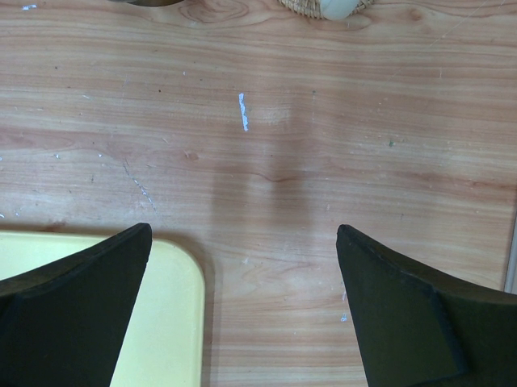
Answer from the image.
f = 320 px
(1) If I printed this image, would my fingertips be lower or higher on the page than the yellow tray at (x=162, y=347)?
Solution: higher
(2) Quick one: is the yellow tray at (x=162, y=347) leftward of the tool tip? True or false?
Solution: true
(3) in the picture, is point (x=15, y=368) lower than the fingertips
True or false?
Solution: true
